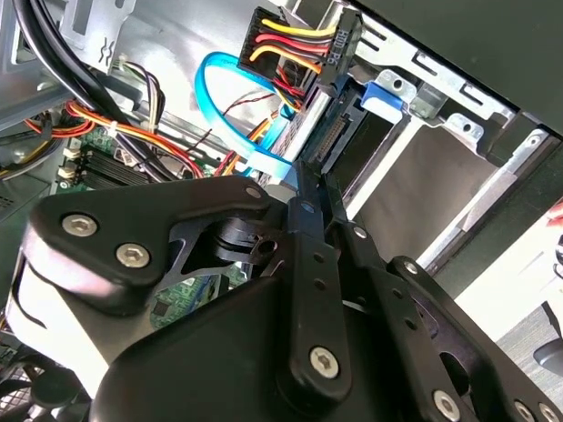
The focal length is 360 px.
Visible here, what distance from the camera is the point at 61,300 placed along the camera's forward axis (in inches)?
2.67

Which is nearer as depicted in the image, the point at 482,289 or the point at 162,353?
the point at 162,353

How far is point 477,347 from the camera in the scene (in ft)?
0.296

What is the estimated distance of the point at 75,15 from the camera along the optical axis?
0.218 metres

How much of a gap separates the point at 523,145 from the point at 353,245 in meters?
0.088

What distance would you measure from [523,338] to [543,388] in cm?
43.5

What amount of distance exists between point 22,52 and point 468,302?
457 millimetres

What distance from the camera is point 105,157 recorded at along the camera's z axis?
306 mm

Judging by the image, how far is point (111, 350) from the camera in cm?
6.4

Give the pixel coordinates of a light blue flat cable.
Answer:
(205,94)

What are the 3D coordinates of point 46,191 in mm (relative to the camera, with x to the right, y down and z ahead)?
(-220, -18, 335)

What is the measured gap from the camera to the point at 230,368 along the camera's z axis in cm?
6.3

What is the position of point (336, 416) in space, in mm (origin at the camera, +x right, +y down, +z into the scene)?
(10, 36, 62)

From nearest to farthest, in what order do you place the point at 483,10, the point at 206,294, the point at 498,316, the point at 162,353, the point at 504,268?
the point at 162,353 → the point at 483,10 → the point at 206,294 → the point at 504,268 → the point at 498,316

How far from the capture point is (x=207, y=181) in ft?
0.354

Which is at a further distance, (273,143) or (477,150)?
(273,143)

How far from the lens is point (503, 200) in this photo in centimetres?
15.0
